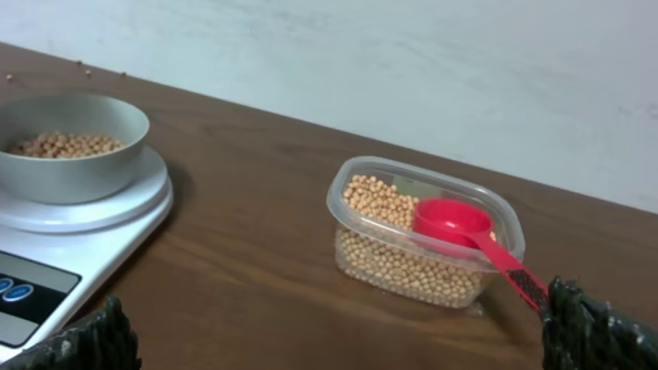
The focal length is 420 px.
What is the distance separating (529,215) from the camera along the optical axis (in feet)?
1.68

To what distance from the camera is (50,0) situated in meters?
0.60

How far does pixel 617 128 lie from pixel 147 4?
669 millimetres

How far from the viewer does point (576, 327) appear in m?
0.08

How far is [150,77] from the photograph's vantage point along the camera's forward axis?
0.64 m

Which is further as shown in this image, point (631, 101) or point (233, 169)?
point (631, 101)

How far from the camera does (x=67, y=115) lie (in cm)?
36.0

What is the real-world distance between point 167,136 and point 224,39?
177 millimetres

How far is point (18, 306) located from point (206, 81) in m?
0.44

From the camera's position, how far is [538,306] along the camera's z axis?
25.4cm

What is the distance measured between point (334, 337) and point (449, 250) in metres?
0.10

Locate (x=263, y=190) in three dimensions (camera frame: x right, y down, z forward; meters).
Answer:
(-0.070, 0.005, 0.444)

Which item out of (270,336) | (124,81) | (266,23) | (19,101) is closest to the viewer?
(270,336)

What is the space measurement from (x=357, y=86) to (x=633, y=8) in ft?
1.12

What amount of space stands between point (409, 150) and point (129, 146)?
40.0 centimetres

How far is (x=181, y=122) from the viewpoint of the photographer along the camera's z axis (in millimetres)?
540

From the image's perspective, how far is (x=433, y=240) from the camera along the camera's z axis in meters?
0.30

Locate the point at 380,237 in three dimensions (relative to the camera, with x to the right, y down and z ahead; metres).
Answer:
(0.038, 0.038, 0.303)

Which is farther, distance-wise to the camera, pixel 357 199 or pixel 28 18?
pixel 28 18

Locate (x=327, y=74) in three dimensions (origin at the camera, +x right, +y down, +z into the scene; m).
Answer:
(-0.002, -0.155, 0.587)

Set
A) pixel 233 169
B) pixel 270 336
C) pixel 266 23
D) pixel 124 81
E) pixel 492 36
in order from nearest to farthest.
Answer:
pixel 270 336
pixel 233 169
pixel 492 36
pixel 266 23
pixel 124 81

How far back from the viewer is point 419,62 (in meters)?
0.56

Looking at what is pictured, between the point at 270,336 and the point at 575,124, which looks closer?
the point at 270,336
